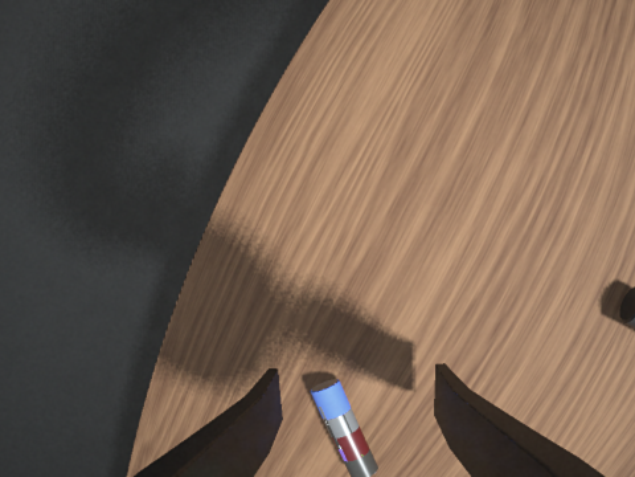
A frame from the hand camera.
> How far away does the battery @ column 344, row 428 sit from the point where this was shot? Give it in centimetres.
About 14.5 centimetres.
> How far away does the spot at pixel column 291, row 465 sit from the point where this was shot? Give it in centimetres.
About 16.8 centimetres.
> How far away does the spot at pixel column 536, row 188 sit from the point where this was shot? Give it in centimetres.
About 13.4 centimetres.
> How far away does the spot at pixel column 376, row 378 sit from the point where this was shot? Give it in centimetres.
About 15.5 centimetres.
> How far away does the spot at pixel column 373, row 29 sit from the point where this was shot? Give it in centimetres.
About 16.0 centimetres.
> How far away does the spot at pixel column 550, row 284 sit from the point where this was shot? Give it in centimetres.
About 13.1 centimetres.
